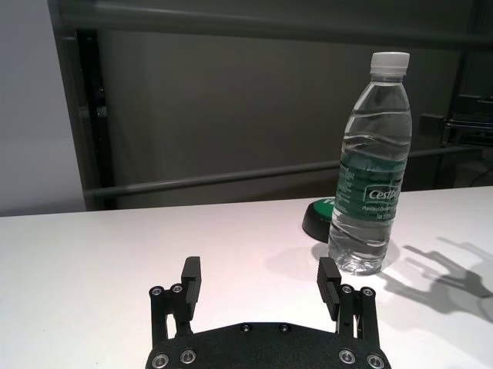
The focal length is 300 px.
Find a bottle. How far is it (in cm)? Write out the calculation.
Pixel: (369, 177)
Opposite edges: (350, 273), (394, 52)
Size in the image = sqrt((394 - 350)^2 + (273 - 52)^2) = 225 px
Physical size ≈ 21.5 cm
Distance = focal length * physical size / size in the image = 300 * 21.5 / 225 = 28.7 cm
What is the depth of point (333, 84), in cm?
97.5
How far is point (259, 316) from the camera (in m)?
0.262
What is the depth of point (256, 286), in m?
0.300
